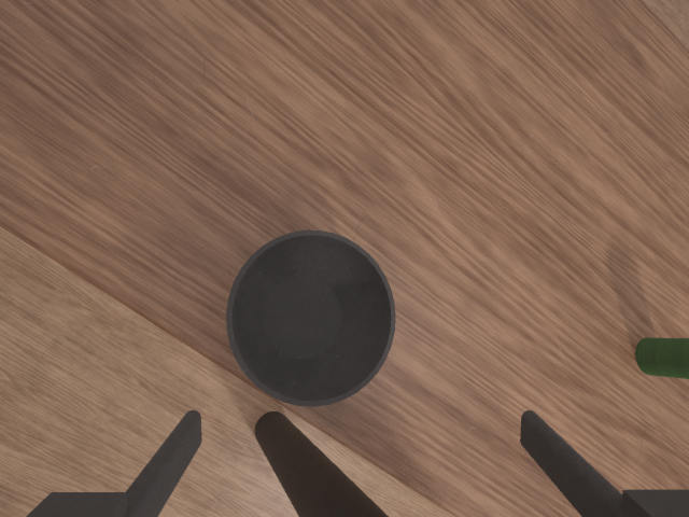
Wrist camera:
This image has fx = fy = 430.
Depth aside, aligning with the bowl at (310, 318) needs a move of 0.9 inches left and 0.2 inches up.
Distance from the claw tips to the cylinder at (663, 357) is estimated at 12.6 inches.
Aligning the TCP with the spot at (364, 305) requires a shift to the right.
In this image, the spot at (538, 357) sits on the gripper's right.
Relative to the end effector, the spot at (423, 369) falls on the right.
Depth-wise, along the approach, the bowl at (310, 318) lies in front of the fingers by 5.3 inches.
